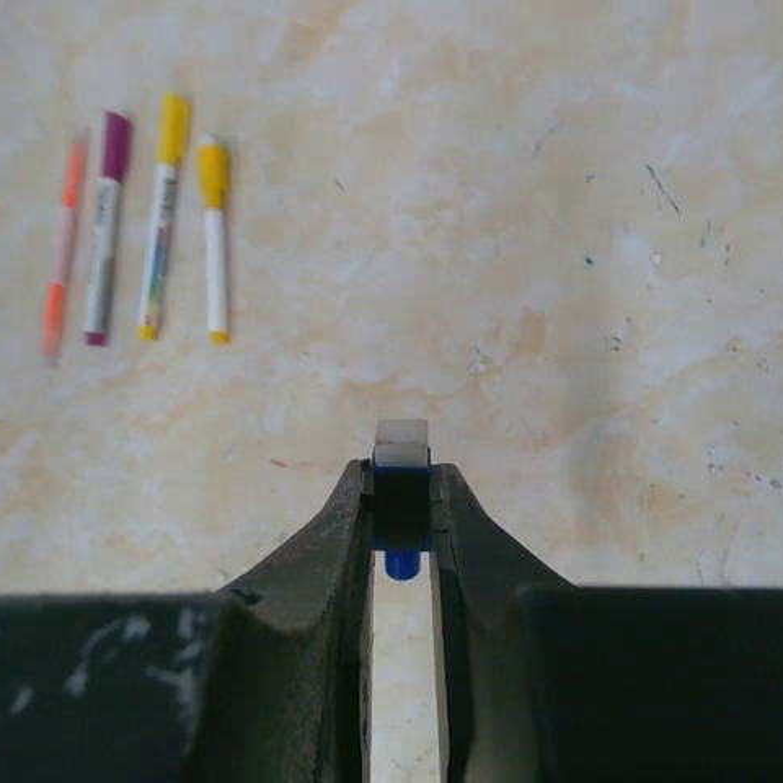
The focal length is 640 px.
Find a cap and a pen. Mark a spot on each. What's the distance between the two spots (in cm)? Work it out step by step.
Cap: pixel (118, 126), depth ~ 37.8 cm
Pen: pixel (175, 106), depth ~ 35.8 cm
Difference across the image ~ 4.2 cm
Depth difference = 37.8 - 35.8 = 2.0 cm
Straight-line distance = sqrt(difference across the image**2 + depth difference**2) = sqrt(4.2**2 + 2.0**2) = 4.7 cm
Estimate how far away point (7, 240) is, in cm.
42.6
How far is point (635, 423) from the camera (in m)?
0.25
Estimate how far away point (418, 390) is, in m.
0.29
